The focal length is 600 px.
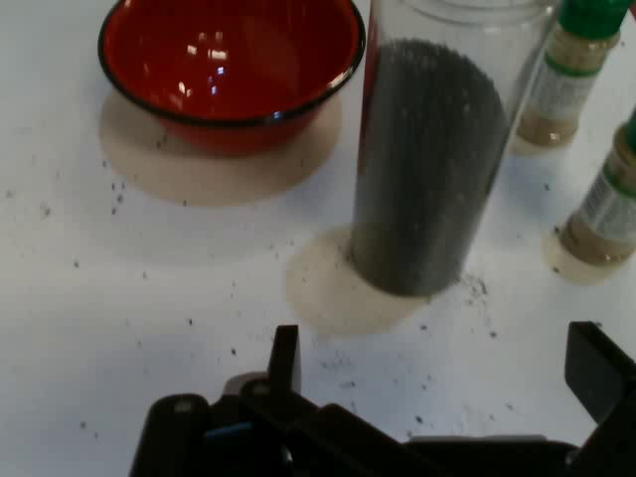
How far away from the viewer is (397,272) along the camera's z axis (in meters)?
0.303

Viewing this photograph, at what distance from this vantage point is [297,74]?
40.3 centimetres

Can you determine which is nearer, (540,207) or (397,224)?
(397,224)

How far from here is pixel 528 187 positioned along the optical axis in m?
0.365

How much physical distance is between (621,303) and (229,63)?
0.285 metres

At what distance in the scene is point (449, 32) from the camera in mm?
191

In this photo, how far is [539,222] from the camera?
349 mm

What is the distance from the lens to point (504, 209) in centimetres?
35.5

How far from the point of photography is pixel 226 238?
1.124 feet

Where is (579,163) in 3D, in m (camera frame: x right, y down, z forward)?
(0.162, -0.046, 0.375)

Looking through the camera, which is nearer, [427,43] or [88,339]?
[427,43]

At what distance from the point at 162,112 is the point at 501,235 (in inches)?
7.79

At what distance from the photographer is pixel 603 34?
1.035 feet

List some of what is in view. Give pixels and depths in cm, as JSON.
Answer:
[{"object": "jar", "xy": [427, 164], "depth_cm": 23.7}]

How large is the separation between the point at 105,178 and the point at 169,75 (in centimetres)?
8.1

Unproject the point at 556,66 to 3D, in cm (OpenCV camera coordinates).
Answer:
(13.3, -9.6, 33.9)

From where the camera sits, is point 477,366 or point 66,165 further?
point 66,165

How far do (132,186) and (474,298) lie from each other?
21.0 centimetres
